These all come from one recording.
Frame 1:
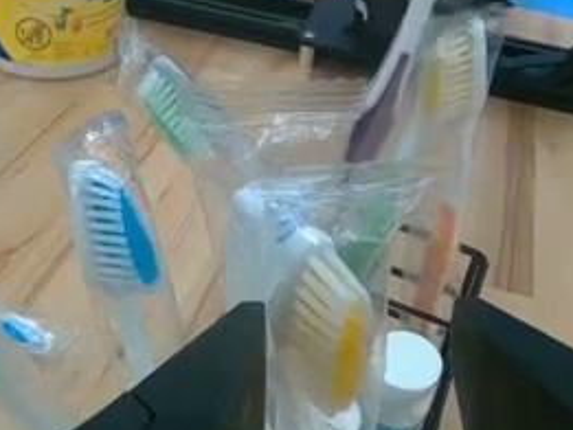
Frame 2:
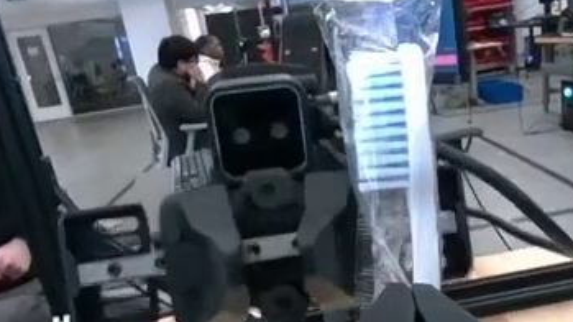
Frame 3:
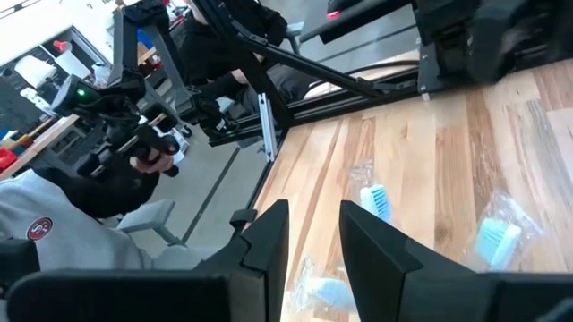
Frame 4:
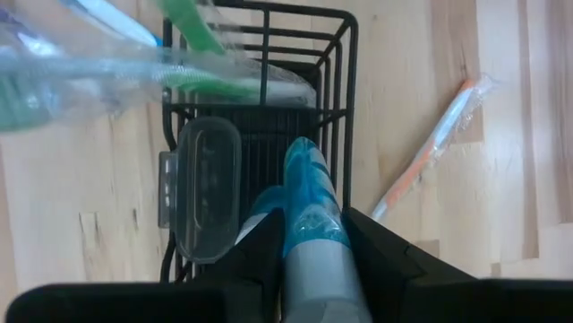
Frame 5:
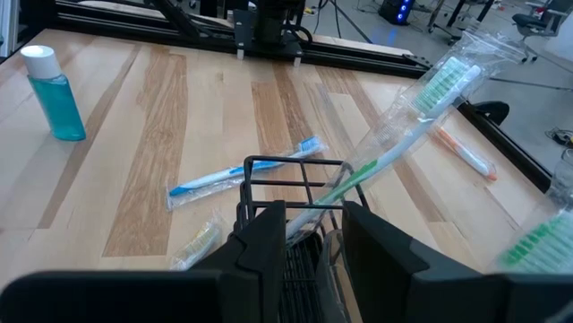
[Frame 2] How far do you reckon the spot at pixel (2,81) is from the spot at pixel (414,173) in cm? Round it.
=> 60 cm
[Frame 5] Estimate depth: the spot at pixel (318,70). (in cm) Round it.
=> 56 cm
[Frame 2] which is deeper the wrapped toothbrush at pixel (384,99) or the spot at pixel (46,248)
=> the spot at pixel (46,248)
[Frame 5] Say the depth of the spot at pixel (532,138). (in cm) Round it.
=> 267 cm
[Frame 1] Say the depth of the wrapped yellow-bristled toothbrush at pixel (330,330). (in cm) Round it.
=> 10 cm
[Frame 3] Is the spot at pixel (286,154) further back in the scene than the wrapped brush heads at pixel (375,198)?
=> yep
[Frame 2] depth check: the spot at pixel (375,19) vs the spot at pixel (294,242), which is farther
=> the spot at pixel (294,242)
